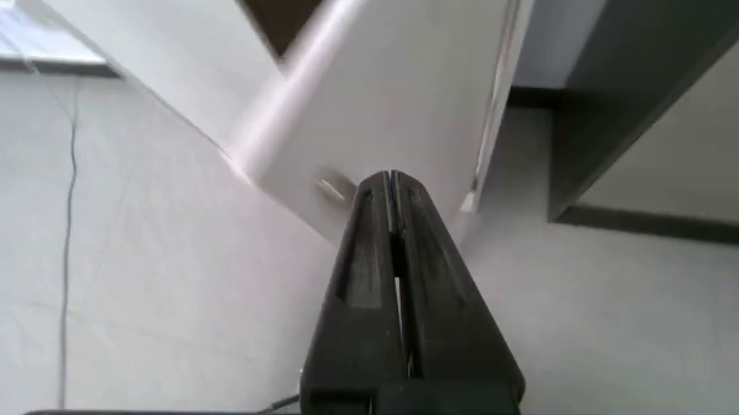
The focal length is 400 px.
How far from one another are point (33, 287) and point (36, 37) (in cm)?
74.8

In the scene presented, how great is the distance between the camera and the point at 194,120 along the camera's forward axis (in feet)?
2.358

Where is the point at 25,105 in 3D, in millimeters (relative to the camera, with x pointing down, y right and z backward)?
(-353, -1192, -1360)

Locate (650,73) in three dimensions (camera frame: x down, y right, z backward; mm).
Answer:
(-149, 312, -452)

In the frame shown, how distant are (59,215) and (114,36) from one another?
3.324 feet

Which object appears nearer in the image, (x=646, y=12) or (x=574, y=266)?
(x=646, y=12)

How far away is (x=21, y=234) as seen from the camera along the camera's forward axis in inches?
49.34

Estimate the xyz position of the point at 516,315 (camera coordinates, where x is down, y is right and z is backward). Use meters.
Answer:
(0.242, 0.328, -0.912)

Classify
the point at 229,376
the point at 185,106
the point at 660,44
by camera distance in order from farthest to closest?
1. the point at 229,376
2. the point at 185,106
3. the point at 660,44

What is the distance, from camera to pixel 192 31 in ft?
1.534

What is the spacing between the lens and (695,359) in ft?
2.720

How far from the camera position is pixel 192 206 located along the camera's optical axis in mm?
1142

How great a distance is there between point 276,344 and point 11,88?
4.382 feet

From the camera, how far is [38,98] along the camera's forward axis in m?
1.356

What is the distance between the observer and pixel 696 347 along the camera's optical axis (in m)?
0.834

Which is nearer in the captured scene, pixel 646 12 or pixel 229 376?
pixel 646 12

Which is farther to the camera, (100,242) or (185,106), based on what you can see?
(100,242)

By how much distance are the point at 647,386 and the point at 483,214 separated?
0.482 meters

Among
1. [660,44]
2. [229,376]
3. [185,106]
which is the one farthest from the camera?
[229,376]

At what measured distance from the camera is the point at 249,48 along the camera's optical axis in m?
0.484

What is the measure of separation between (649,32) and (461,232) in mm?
581

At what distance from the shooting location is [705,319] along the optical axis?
0.843m

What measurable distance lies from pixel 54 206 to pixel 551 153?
1454mm
